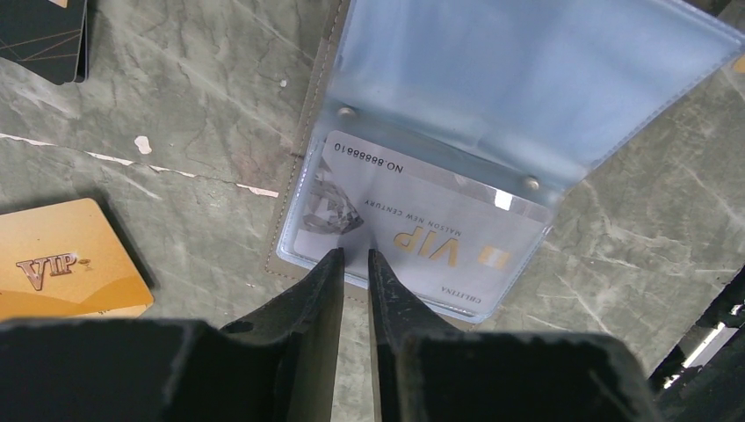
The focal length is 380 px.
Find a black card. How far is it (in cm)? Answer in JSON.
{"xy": [42, 24], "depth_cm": 11.9}
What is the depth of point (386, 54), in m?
0.113
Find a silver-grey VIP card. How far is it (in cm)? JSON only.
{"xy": [456, 232], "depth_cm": 14.3}
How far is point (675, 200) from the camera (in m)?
0.150
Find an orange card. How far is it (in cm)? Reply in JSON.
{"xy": [70, 276], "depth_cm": 16.5}
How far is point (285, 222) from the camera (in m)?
0.148
